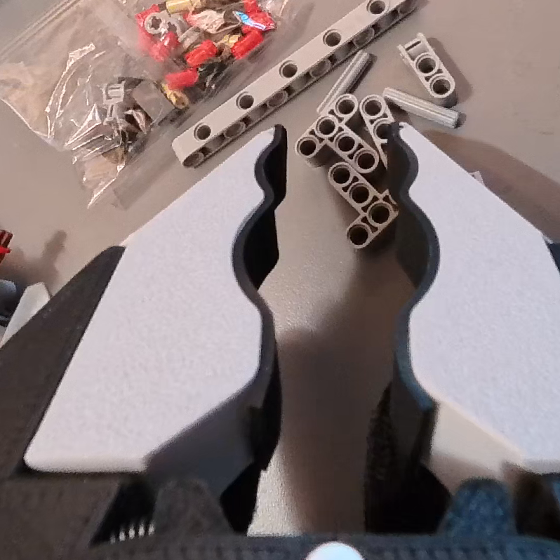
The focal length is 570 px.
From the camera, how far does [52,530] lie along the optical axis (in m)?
0.064

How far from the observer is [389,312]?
0.150 meters

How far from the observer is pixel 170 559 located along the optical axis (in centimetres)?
5.7

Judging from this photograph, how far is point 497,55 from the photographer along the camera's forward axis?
0.146m
